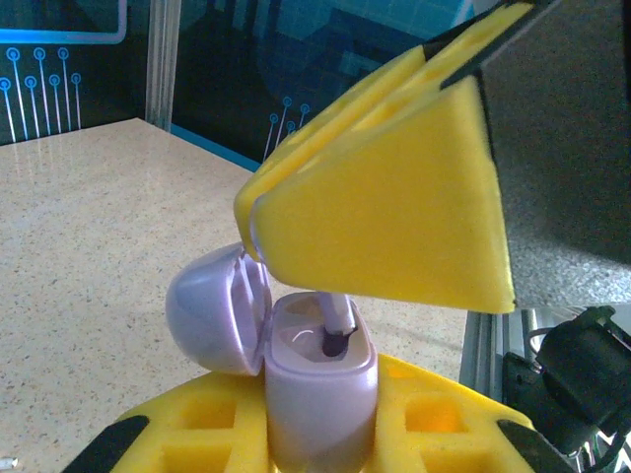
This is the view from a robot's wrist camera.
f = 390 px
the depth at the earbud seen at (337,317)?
The camera sees the earbud seen at (337,317) at a depth of 7.0 cm.
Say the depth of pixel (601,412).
Pixel (601,412) is at a depth of 30.3 cm.
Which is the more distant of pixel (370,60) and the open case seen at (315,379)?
Given pixel (370,60) and the open case seen at (315,379), the farther one from the lens is pixel (370,60).
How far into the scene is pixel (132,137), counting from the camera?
The photo places pixel (132,137) at a depth of 69.7 cm.
